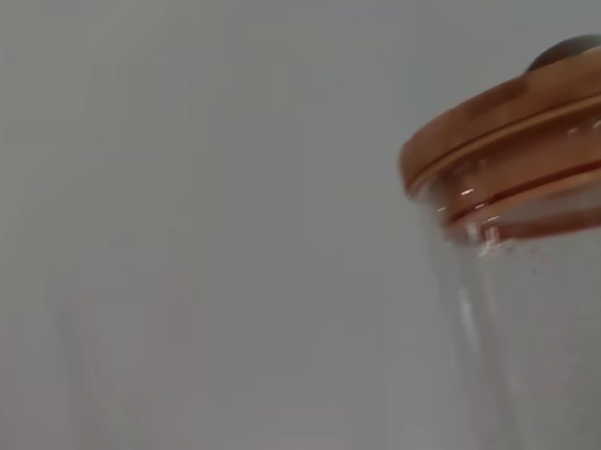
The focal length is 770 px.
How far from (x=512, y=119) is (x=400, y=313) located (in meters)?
0.223

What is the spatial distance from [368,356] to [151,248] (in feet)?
0.556

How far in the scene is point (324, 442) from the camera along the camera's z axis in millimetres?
466

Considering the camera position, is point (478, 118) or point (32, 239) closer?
point (478, 118)

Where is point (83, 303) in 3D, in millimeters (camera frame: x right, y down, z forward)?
(-151, 55, 552)

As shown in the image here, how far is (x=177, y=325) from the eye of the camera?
516mm

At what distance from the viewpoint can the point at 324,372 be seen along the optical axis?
46.6 centimetres

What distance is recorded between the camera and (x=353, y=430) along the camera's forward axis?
457mm

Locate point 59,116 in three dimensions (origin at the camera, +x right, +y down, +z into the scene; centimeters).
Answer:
(-17.3, -7.8, 56.7)

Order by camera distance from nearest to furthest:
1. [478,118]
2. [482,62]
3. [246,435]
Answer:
[478,118], [482,62], [246,435]

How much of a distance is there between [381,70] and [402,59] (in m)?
0.016

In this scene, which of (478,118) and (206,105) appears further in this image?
(206,105)

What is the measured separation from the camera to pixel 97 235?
21.59 inches

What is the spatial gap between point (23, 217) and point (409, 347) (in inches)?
12.23

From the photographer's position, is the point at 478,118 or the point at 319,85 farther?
the point at 319,85

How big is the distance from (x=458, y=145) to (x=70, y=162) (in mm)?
378

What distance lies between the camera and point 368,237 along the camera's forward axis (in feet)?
1.462

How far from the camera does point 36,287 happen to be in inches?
22.57

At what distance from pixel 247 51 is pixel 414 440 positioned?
9.88 inches

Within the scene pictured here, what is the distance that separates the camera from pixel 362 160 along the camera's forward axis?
43.9 cm

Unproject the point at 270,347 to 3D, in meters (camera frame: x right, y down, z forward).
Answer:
(-0.019, 0.076, 0.484)

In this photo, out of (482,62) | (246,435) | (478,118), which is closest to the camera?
(478,118)

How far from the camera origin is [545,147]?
23.3 centimetres
